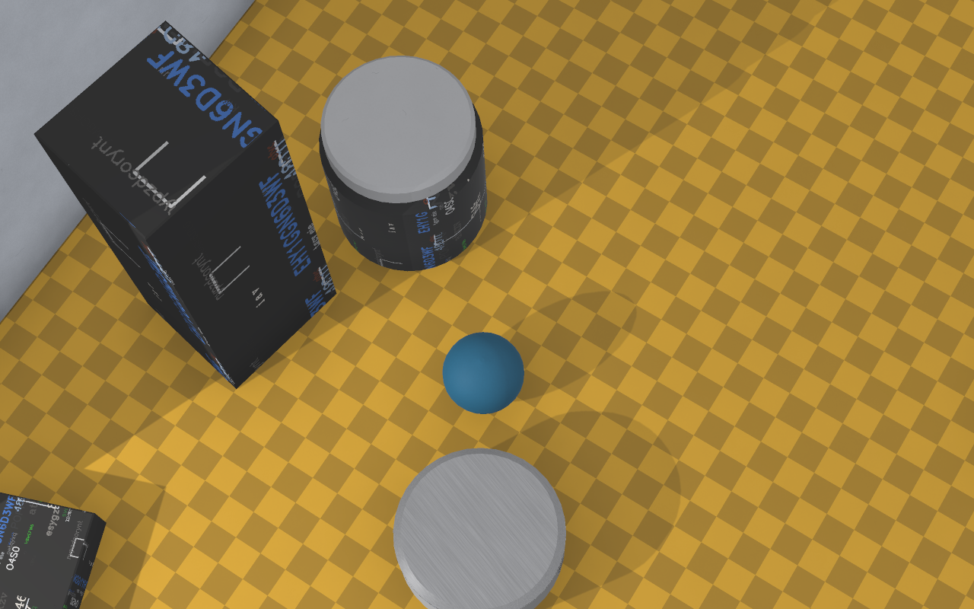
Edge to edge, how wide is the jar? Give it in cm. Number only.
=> 8.1
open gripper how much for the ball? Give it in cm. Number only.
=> 4.1
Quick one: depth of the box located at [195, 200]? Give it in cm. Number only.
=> 62.3
